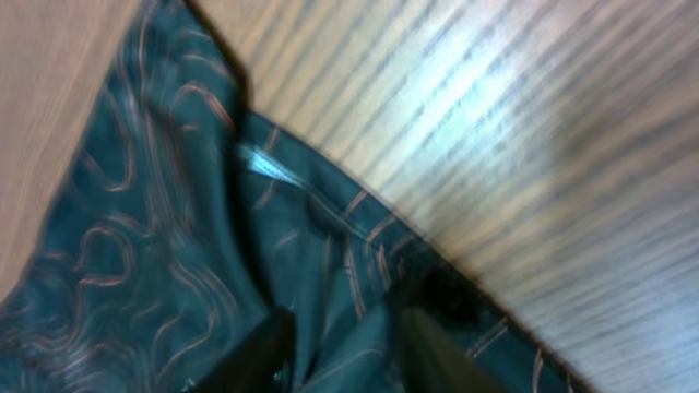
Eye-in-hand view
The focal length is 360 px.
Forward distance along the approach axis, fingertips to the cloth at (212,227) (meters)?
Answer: About 0.084 m
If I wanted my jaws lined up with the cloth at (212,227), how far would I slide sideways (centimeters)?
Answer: 6.8 cm to the left
